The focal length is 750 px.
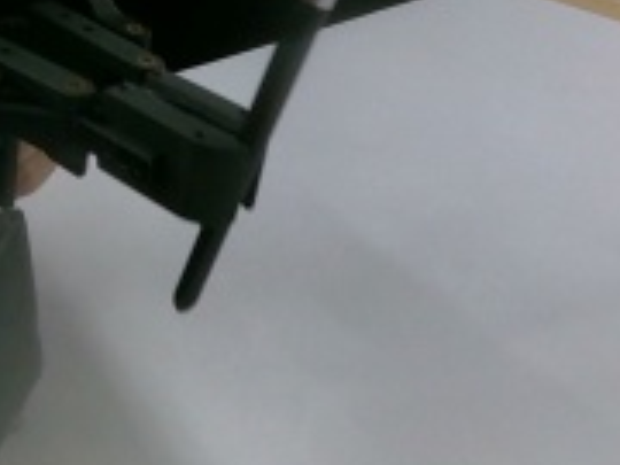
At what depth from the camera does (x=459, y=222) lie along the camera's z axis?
34.8cm

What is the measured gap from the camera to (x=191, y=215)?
0.179 m

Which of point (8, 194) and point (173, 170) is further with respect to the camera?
point (8, 194)

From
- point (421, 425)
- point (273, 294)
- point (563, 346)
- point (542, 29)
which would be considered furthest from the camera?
point (542, 29)

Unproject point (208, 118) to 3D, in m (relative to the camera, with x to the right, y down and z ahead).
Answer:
(-0.025, -0.028, 0.185)

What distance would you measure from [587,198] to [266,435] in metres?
0.190

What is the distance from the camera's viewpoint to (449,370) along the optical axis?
275 mm

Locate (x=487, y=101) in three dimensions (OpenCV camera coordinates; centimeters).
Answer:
(10.7, -7.9, 44.2)

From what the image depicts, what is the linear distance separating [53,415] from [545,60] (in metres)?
0.365

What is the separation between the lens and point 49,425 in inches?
11.03

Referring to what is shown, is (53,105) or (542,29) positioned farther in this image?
(542,29)

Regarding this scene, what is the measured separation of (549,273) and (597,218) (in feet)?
0.152

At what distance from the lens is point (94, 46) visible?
7.98 inches

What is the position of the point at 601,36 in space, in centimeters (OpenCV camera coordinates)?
(19.9, -13.4, 49.9)

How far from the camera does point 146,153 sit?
17.6 cm

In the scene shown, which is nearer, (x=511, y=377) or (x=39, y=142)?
(x=39, y=142)

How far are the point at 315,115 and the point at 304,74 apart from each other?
63 millimetres

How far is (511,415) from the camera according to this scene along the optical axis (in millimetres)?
255

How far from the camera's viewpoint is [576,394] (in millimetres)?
258

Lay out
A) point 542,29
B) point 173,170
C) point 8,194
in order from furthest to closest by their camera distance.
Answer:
1. point 542,29
2. point 8,194
3. point 173,170

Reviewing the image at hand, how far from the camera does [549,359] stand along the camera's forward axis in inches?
10.70

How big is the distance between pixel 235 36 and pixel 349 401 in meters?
0.738

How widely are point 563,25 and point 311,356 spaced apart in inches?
13.86
